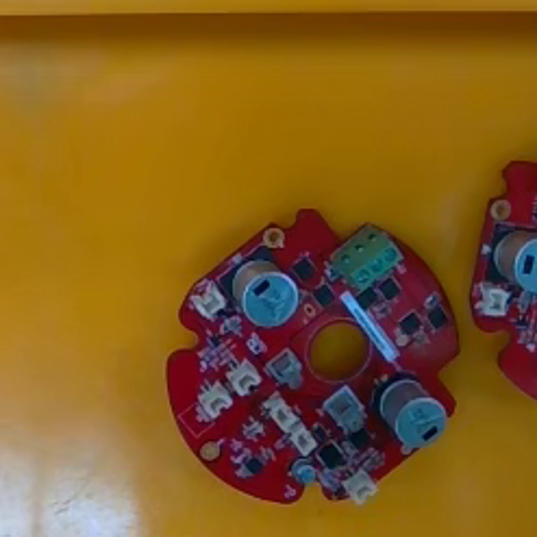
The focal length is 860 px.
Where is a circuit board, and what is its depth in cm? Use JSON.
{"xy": [257, 398], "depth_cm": 26.4}
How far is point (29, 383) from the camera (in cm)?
27.5
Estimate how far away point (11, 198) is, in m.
0.254
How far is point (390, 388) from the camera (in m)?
0.263
